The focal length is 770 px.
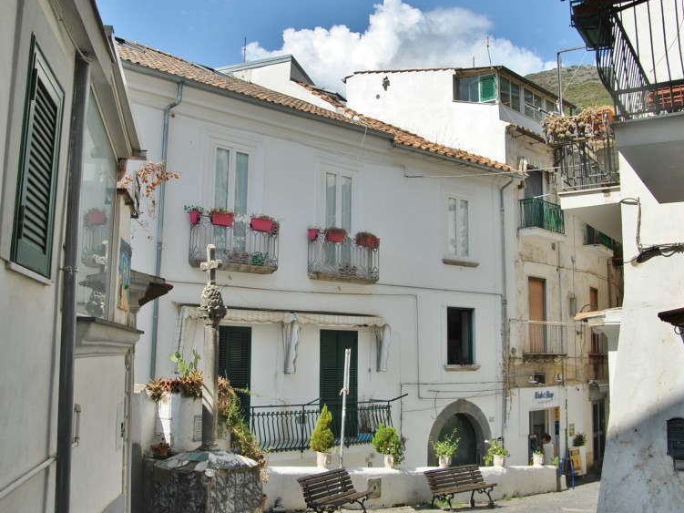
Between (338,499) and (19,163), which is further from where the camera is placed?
(338,499)

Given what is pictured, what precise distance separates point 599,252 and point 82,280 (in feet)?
80.2

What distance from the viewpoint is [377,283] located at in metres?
19.1

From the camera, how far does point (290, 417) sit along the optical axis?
1682cm

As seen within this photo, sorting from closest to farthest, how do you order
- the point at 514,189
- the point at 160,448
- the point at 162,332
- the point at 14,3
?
the point at 14,3 → the point at 160,448 → the point at 162,332 → the point at 514,189

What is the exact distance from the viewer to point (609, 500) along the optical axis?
9.05 meters

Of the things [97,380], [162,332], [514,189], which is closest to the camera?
[97,380]

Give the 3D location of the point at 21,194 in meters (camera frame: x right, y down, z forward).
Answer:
(-1.56, -0.30, 3.74)

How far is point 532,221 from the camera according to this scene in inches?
903

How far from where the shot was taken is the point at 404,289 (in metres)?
19.7

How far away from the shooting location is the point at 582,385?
25.3 m

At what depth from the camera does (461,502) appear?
1651cm

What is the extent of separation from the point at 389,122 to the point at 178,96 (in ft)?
35.5

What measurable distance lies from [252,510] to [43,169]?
794cm

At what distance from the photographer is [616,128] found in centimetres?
709

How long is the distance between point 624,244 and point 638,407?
90.1 inches

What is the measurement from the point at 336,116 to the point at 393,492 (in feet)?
30.1

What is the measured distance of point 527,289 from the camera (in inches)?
913

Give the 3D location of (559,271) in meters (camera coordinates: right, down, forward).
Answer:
(7.01, 0.49, 24.72)

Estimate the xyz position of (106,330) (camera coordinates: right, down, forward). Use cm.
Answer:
(-172, 54, 566)

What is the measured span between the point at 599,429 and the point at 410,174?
12721mm

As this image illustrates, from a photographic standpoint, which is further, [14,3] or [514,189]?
[514,189]

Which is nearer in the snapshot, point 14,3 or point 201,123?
point 14,3
